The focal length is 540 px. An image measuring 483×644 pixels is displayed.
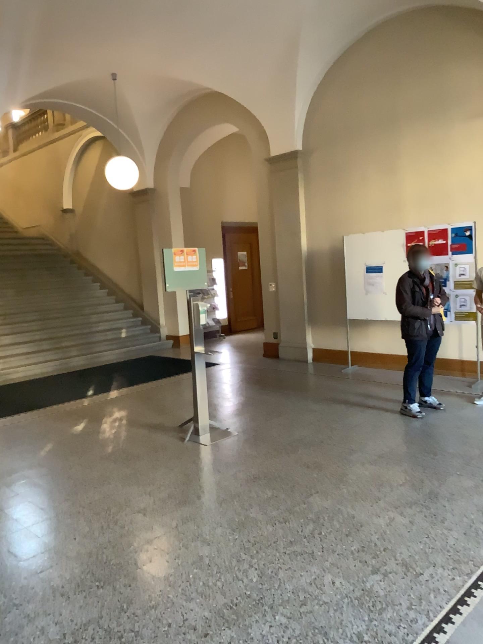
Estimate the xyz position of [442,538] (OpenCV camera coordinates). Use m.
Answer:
(1.14, 1.26, 3.02)

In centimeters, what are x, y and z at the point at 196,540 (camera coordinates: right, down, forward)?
(-26, 133, 316)

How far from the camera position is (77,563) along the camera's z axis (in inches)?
117

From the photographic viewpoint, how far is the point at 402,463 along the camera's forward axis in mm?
4121

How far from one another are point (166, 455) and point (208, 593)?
2026 mm

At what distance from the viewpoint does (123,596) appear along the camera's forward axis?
2.67m

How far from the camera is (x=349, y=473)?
13.1ft

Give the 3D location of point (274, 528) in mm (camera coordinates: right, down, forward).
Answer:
(204, 1291, 3252)

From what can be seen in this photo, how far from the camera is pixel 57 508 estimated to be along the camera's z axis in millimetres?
3703

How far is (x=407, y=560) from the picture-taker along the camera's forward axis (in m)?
2.82

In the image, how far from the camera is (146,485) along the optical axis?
4000 mm

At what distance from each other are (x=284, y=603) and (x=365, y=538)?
74 centimetres

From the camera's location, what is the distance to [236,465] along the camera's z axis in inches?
169

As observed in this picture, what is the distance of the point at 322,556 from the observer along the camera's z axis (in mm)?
2918
